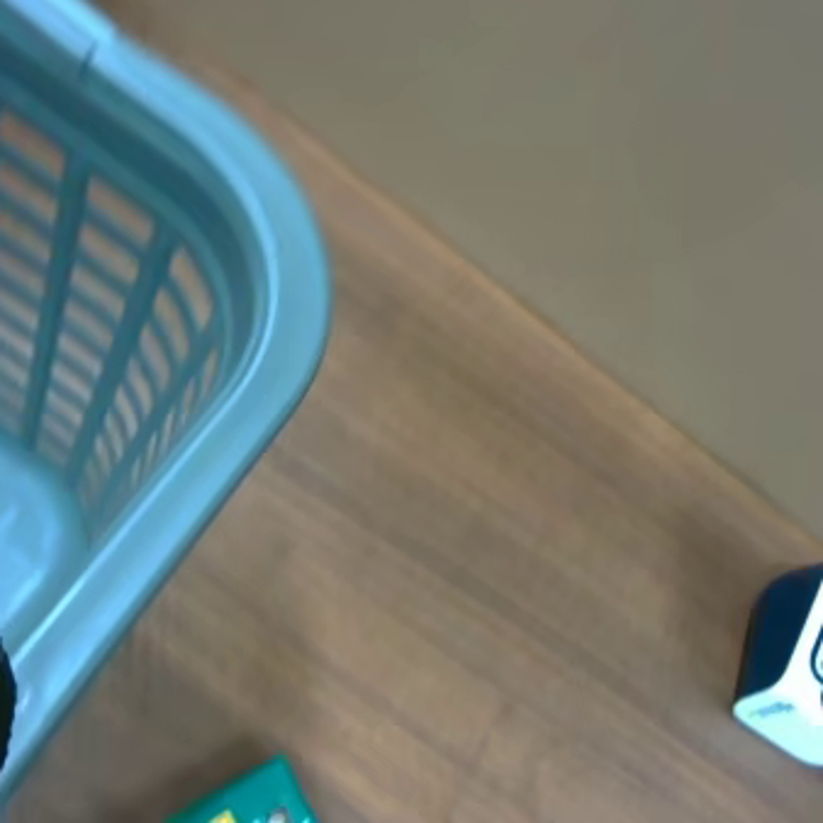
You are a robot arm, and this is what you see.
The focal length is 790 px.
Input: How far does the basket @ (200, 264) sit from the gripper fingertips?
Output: My estimate: 176 millimetres.
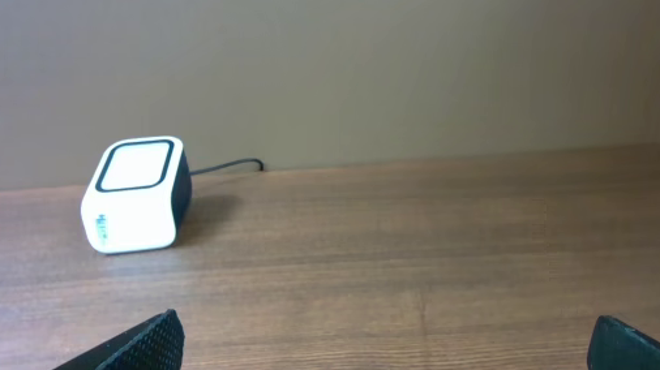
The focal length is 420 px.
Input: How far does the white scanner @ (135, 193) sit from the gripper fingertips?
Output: My estimate: 428 millimetres.
